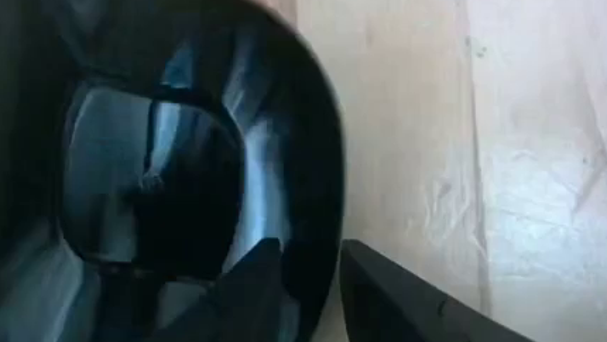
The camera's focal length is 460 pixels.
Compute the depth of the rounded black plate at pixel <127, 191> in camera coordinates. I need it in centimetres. about 11.4cm
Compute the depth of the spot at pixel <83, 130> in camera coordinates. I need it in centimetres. about 11.9cm
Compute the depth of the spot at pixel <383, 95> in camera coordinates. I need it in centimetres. about 11.6cm
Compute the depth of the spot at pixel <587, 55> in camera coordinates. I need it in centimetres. about 10.9cm
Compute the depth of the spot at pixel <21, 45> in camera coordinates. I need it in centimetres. about 12.2cm
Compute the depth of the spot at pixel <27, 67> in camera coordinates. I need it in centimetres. about 12.2cm
